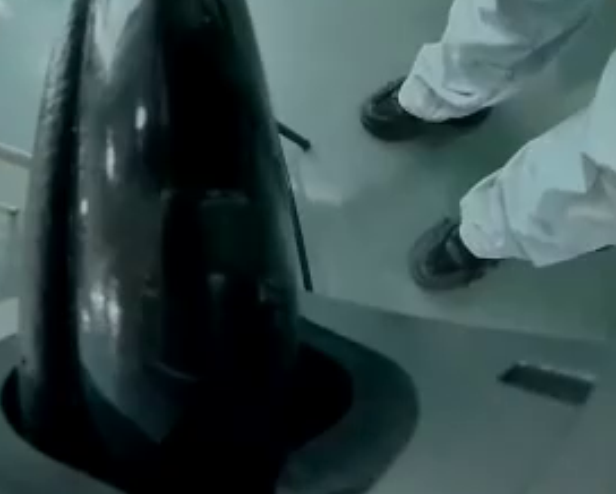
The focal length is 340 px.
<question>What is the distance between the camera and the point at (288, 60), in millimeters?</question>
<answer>923 mm</answer>
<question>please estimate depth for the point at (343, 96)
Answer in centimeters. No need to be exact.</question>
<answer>89 cm</answer>
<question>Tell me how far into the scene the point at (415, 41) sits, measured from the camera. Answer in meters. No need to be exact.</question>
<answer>0.87 m</answer>
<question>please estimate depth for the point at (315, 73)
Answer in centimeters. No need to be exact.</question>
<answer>91 cm</answer>
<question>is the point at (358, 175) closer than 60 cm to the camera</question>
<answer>No</answer>
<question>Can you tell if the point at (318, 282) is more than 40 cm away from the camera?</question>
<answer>Yes</answer>
